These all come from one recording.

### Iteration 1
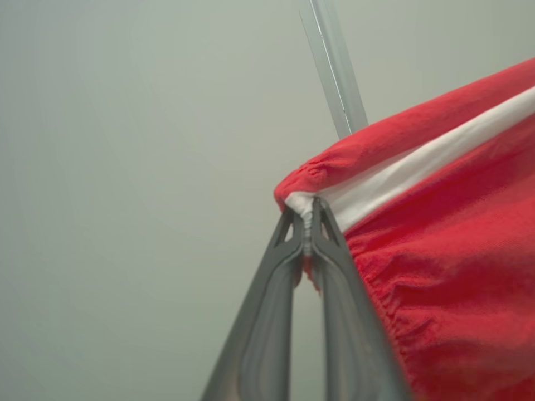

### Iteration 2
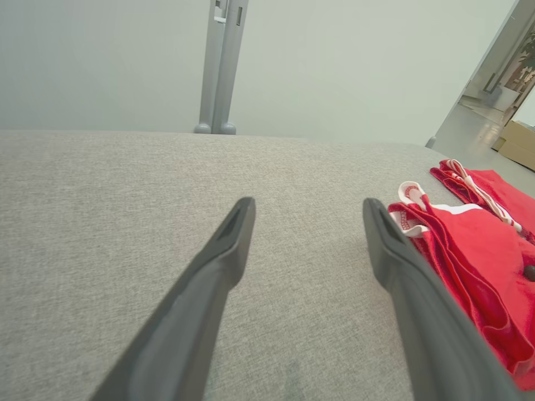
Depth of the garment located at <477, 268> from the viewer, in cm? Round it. 20
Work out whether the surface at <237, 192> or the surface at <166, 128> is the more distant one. surface at <166, 128>
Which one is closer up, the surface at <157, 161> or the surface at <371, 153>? surface at <157, 161>
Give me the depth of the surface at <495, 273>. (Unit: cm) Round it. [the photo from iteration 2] 20
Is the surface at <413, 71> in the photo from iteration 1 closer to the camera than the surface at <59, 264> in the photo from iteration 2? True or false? false
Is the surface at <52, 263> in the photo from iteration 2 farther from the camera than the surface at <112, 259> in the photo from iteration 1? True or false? false
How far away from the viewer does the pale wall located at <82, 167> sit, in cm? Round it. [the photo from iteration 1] 45
